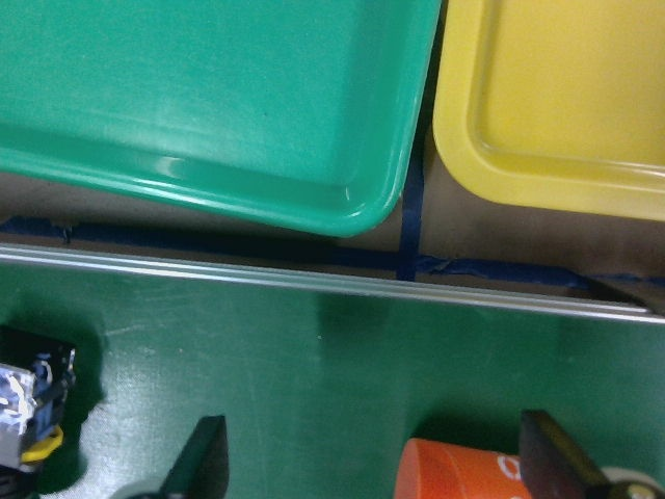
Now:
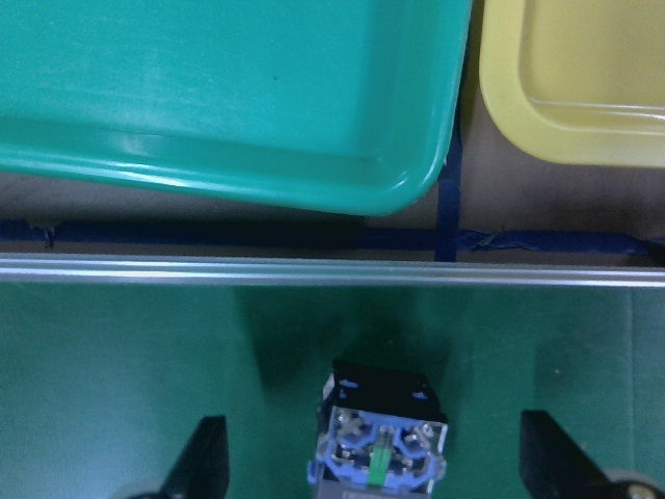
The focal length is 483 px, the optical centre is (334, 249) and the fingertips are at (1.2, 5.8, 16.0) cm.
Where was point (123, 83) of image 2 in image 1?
[138, 110]
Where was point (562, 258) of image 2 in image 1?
[509, 286]
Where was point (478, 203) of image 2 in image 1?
[436, 232]
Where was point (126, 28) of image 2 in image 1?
[144, 64]
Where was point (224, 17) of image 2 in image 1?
[226, 60]
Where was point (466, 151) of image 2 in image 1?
[427, 187]
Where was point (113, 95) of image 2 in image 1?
[130, 119]
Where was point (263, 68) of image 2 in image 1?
[256, 104]
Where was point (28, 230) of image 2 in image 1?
[50, 227]
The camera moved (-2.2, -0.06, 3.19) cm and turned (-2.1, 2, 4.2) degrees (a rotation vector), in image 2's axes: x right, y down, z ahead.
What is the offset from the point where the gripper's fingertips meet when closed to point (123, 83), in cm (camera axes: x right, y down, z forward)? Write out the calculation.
Match in image 1: (138, 110)
Lens distortion: small
Without the rotation = (138, 110) rotated by (2.1, -2, -4.2) degrees = (105, 104)
Shift in y = 104 - 83 = 21 px
Pixels from centre = 104 - 249 = -145 px
Depth = (focal length * move down - pixels from centre * move ahead) / shift = (483 * (-0.06) - (-145) * 3.19) / 21 = (-28.98 - (-462.55)) / 21 = 433.57 / 21 = 20.6 cm
Right of the camera = (x - centre x) * depth / focal length = (123 - 334) * 20.6 / 483 = -9.0 cm
Down from the camera = (y - centre y) * depth / focal length = (83 - 249) * 20.6 / 483 = -7.1 cm
Offset = (right, down, depth) - fingertips = (-9.0, -7.1, 20.6) - (1.2, 5.8, 16.0) = (-10.2, -12.9, 4.6) cm
Between the fingers? no
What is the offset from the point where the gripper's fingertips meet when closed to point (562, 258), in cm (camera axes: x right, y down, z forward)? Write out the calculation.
Match in image 1: (509, 286)
Lens distortion: small
Without the rotation = (509, 286) rotated by (2.1, -2, -4.2) degrees = (491, 256)
Shift in x = 491 - 562 = -71 px
Pixels from centre = 491 - 334 = 157 px
Depth = (focal length * move right - pixels from centre * move ahead) / shift = (483 * (-2.2) - 157 * 3.19) / (-71) = (-1062.6 - 500.83) / (-71) = -1563.43 / (-71) = 22.0 cm
Right of the camera = (x - centre x) * depth / focal length = (562 - 334) * 22.0 / 483 = 10.4 cm
Down from the camera = (y - centre y) * depth / focal length = (258 - 249) * 22.0 / 483 = 0.4 cm
Offset = (right, down, depth) - fingertips = (10.4, 0.4, 22.0) - (1.2, 5.8, 16.0) = (9.2, -5.4, 6.0) cm
Between the fingers? no
